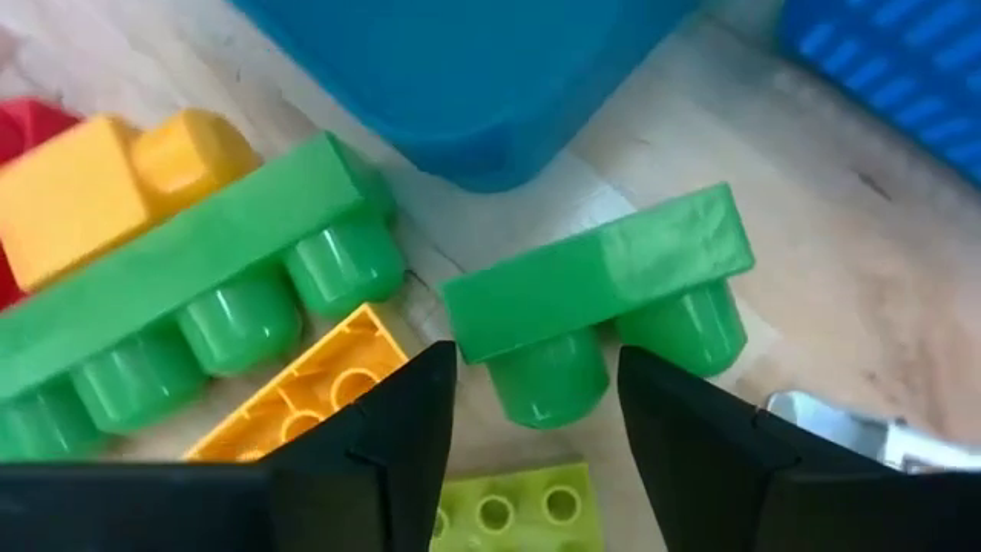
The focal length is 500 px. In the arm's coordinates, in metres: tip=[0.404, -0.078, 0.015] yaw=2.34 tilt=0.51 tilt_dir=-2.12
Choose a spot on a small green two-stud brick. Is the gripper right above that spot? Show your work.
Small green two-stud brick: at (606, 299)
Going straight down, the gripper lands at: (539, 364)
Offset right in the picture ~ 0.013 m
Offset up in the picture ~ 0.014 m
Picture right, in the arm's axes = (cos(yaw), sin(yaw)) = (cos(2.34), sin(2.34)) = (-0.696, 0.718)
Picture up, in the arm's axes = (-sin(yaw), cos(yaw)) = (-0.718, -0.696)
Move = offset right * picture right + offset up * picture up = 0.013 * (-0.696, 0.718) + 0.014 * (-0.718, -0.696) = (-0.019, 0.000) m
Goal = tip + move = (0.404, -0.078) + (-0.019, 0.000) = (0.385, -0.078) m
Length of the move = sqrt((-0.019)**2 + 0.000**2) = 0.019 m
Lined up (within 0.02 m)? 0.019 < 0.02, so yes
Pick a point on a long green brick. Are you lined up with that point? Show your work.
Long green brick: at (186, 292)
Going straight down, the gripper lands at: (539, 364)
Offset right in the picture ~ -0.082 m
Offset up in the picture ~ 0.016 m
Picture right, in the arm's axes = (cos(yaw), sin(yaw)) = (cos(2.34), sin(2.34)) = (-0.696, 0.718)
Picture up, in the arm's axes = (-sin(yaw), cos(yaw)) = (-0.718, -0.696)
Move = offset right * picture right + offset up * picture up = -0.082 * (-0.696, 0.718) + 0.016 * (-0.718, -0.696) = (0.046, -0.070) m
Goal = tip + move = (0.404, -0.078) + (0.046, -0.070) = (0.450, -0.148) m
Length of the move = sqrt(0.046**2 + (-0.070)**2) = 0.084 m
Lined up (within 0.02 m)? 0.084 >= 0.02, so no
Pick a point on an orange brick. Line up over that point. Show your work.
Orange brick: at (314, 385)
Going straight down, the gripper lands at: (539, 364)
Offset right in the picture ~ -0.055 m
Offset up in the picture ~ -0.005 m
Picture right, in the arm's axes = (cos(yaw), sin(yaw)) = (cos(2.34), sin(2.34)) = (-0.696, 0.718)
Picture up, in the arm's axes = (-sin(yaw), cos(yaw)) = (-0.718, -0.696)
Move = offset right * picture right + offset up * picture up = -0.055 * (-0.696, 0.718) + (-0.005) * (-0.718, -0.696) = (0.042, -0.036) m
Goal = tip + move = (0.404, -0.078) + (0.042, -0.036) = (0.446, -0.114) m
Length of the move = sqrt(0.042**2 + (-0.036)**2) = 0.055 m
Lined up already (within 0.02 m)? 0.055 >= 0.02, so no
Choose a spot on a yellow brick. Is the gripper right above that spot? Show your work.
Yellow brick: at (108, 177)
Going straight down, the gripper lands at: (539, 364)
Offset right in the picture ~ -0.105 m
Offset up in the picture ~ 0.045 m
Picture right, in the arm's axes = (cos(yaw), sin(yaw)) = (cos(2.34), sin(2.34)) = (-0.696, 0.718)
Picture up, in the arm's axes = (-sin(yaw), cos(yaw)) = (-0.718, -0.696)
Move = offset right * picture right + offset up * picture up = -0.105 * (-0.696, 0.718) + 0.045 * (-0.718, -0.696) = (0.041, -0.107) m
Goal = tip + move = (0.404, -0.078) + (0.041, -0.107) = (0.445, -0.185) m
Length of the move = sqrt(0.041**2 + (-0.107)**2) = 0.115 m
Lined up (within 0.02 m)? 0.115 >= 0.02, so no
